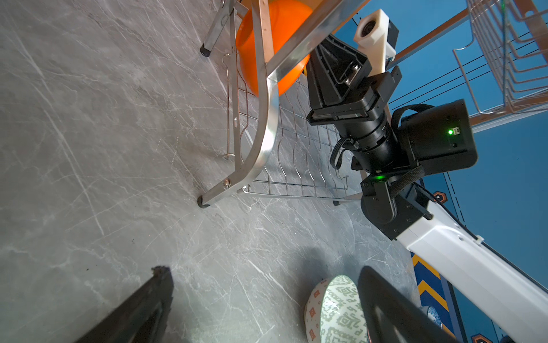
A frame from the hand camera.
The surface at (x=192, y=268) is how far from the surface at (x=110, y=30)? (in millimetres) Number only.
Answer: 281
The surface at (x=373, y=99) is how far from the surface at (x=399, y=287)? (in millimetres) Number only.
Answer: 566
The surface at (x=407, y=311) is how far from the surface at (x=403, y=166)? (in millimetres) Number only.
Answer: 237
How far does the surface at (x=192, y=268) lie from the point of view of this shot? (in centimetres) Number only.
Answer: 21.9
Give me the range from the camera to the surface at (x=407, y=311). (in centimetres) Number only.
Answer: 6.7
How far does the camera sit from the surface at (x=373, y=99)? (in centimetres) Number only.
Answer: 19.5
